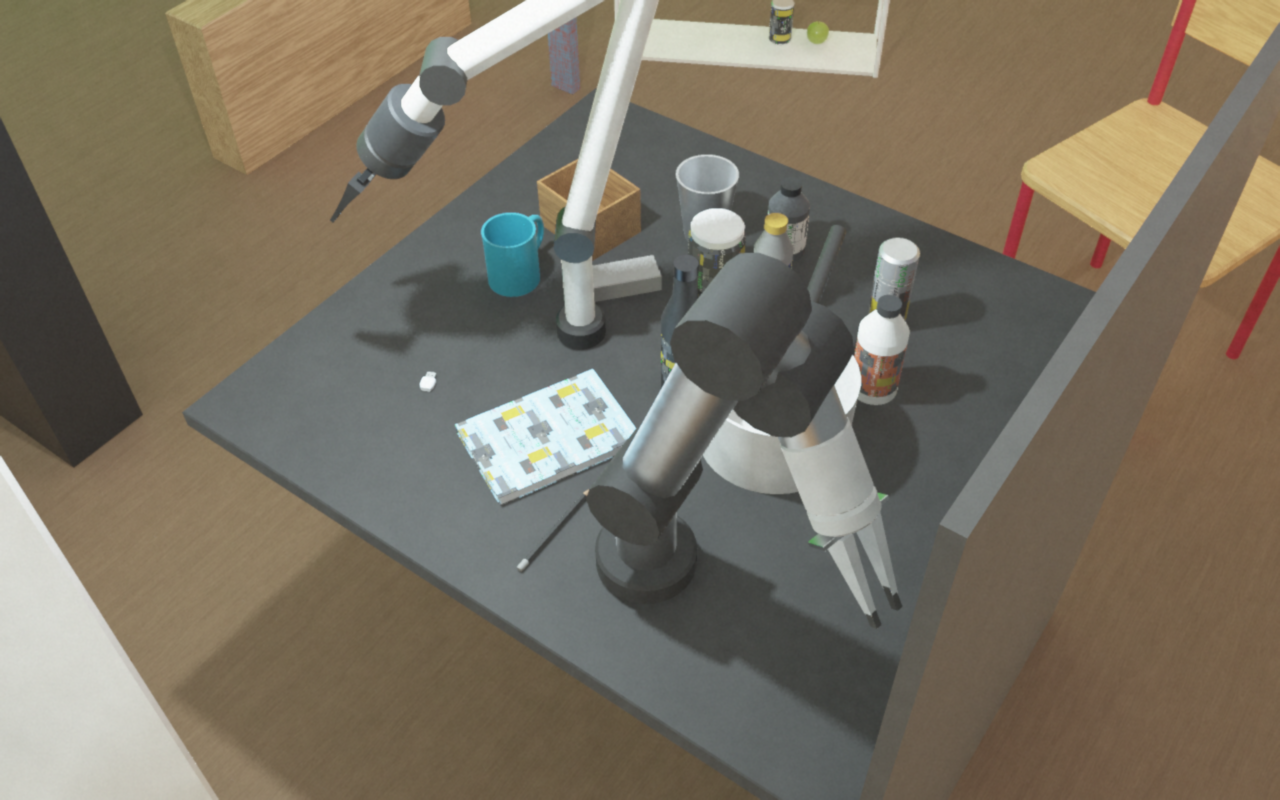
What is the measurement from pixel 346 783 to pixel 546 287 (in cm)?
94.2

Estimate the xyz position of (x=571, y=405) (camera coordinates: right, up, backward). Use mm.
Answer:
(-90, -7, -1597)

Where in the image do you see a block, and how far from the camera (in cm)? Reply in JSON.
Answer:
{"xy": [626, 278], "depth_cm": 174.1}

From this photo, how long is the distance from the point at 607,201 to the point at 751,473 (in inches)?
22.84

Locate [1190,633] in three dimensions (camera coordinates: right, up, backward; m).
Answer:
(1.016, -0.431, -2.246)

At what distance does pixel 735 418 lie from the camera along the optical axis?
159.5 cm

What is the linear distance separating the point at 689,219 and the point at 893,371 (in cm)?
40.8

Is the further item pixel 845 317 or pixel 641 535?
pixel 845 317

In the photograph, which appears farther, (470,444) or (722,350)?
(470,444)

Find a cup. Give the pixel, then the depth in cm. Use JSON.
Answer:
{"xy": [705, 180], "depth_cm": 182.0}

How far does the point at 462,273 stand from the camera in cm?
179.6

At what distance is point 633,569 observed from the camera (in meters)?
1.402

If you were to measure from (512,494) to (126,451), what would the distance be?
4.618ft

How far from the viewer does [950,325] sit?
171.1 cm

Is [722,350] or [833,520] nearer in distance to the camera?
[722,350]

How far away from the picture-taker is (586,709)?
2158mm

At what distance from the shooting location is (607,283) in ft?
5.691

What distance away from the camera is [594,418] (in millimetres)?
1581

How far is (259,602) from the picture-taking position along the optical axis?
7.595 feet
